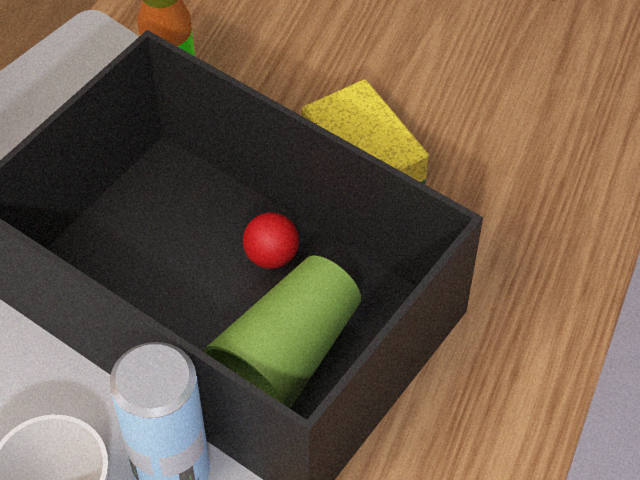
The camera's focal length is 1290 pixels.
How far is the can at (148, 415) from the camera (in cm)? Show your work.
Physical span ≈ 5.1 cm
Edge pixels: (118, 420), (200, 407)
Apparent span = √((200 − 118)² + (420 − 407)²) = 83 px
Distance = focal length × physical span / apparent span = 1290 × 5.1 / 83 = 79.3 cm
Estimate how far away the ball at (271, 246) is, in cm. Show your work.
Physical span ≈ 4.1 cm
Edge pixels: (271, 213), (271, 268)
Apparent span = 268 − 213 = 55 px
Distance = focal length × physical span / apparent span = 1290 × 4.1 / 55 = 96.2 cm
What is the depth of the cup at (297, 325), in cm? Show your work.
Physical span ≈ 5.9 cm
Edge pixels: (259, 301), (329, 347)
Apparent span = √((329 − 259)² + (347 − 301)²) = 84 px
Distance = focal length × physical span / apparent span = 1290 × 5.9 / 84 = 90.6 cm
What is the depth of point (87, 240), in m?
1.01
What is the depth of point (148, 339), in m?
0.85
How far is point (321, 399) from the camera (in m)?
0.93
